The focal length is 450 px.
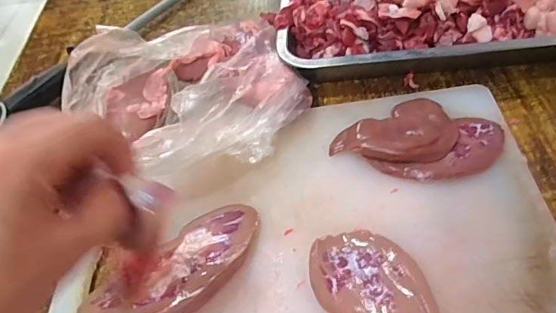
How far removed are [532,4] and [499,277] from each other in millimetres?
312

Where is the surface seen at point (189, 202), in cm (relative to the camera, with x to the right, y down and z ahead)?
(-7.1, 3.8, 40.2)

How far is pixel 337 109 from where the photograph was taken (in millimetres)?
446

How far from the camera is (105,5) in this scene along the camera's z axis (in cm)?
66.4

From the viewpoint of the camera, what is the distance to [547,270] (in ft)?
0.998

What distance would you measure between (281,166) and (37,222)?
0.233 meters

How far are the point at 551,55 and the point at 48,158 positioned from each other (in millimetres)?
466

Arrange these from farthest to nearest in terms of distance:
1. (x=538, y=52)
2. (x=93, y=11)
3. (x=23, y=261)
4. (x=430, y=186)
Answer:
1. (x=93, y=11)
2. (x=538, y=52)
3. (x=430, y=186)
4. (x=23, y=261)

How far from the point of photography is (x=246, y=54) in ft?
1.578

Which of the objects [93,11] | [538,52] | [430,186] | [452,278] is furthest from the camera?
[93,11]

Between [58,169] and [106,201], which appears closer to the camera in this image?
[58,169]

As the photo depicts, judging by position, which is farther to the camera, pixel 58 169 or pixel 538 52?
pixel 538 52

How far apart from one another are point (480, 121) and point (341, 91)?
0.151 meters

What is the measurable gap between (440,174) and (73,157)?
273 mm

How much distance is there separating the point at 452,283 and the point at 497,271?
0.036 metres

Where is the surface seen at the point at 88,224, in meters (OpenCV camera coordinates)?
(-0.084, 0.030, 0.228)

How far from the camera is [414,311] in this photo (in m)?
0.299

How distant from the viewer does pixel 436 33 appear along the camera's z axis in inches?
17.68

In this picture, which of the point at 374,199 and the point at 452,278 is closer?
the point at 452,278

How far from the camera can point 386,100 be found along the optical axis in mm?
444

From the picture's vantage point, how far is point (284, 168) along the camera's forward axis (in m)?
0.415

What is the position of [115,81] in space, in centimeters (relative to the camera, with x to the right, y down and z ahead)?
(-15.6, -7.5, 47.9)

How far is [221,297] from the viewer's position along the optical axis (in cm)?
34.6
